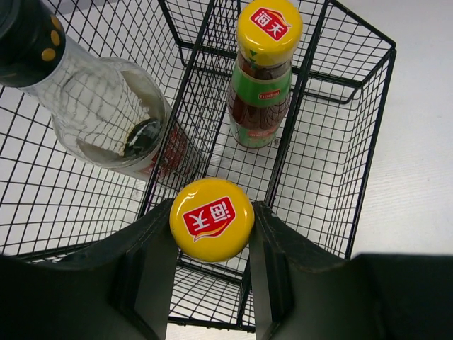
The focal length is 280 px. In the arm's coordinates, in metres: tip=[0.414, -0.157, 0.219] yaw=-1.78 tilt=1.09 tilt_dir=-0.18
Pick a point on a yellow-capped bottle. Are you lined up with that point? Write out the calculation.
Yellow-capped bottle: pixel (270, 24)
Where the gripper would land if lowered vertically: (213, 205)
Offset right in the picture ≈ 0.029 m
Offset up in the picture ≈ 0.087 m
Picture right, in the arm's axes = (cos(yaw), sin(yaw)) = (cos(-1.78), sin(-1.78)) = (-0.208, -0.978)
Picture up, in the arm's axes = (-sin(yaw), cos(yaw)) = (0.978, -0.208)
Move = offset right · picture right + offset up · picture up = 0.029 · (-0.208, -0.978) + 0.087 · (0.978, -0.208) = (0.079, -0.046) m
Goal = tip + move = (0.414, -0.157) + (0.079, -0.046) = (0.493, -0.203) m
Length of the move = √(0.079² + (-0.046)²) = 0.091 m
Lined up (within 0.02 m)? 0.091 ≥ 0.02, so no
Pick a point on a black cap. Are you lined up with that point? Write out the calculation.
Black cap: pixel (32, 33)
Where the gripper would land if lowered vertically: (213, 205)
Offset right in the picture ≈ -0.047 m
Offset up in the picture ≈ 0.043 m
Picture right, in the arm's axes = (cos(yaw), sin(yaw)) = (cos(-1.78), sin(-1.78)) = (-0.208, -0.978)
Picture up, in the arm's axes = (-sin(yaw), cos(yaw)) = (0.978, -0.208)
Move = offset right · picture right + offset up · picture up = -0.047 · (-0.208, -0.978) + 0.043 · (0.978, -0.208) = (0.052, 0.037) m
Goal = tip + move = (0.414, -0.157) + (0.052, 0.037) = (0.466, -0.120) m
Length of the move = √(0.052² + 0.037²) = 0.064 m
Lined up (within 0.02 m)? 0.064 ≥ 0.02, so no
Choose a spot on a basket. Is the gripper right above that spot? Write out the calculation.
Basket: pixel (287, 180)
Where the gripper would land if lowered vertically: (213, 205)
Offset right in the picture ≈ 0.073 m
Offset up in the picture ≈ 0.049 m
Picture right, in the arm's axes = (cos(yaw), sin(yaw)) = (cos(-1.78), sin(-1.78)) = (-0.208, -0.978)
Picture up, in the arm's axes = (-sin(yaw), cos(yaw)) = (0.978, -0.208)
Move = offset right · picture right + offset up · picture up = 0.073 · (-0.208, -0.978) + 0.049 · (0.978, -0.208) = (0.033, -0.082) m
Goal = tip + move = (0.414, -0.157) + (0.033, -0.082) = (0.447, -0.239) m
Length of the move = √(0.033² + (-0.082)²) = 0.088 m
Lined up (within 0.02 m)? 0.088 ≥ 0.02, so no
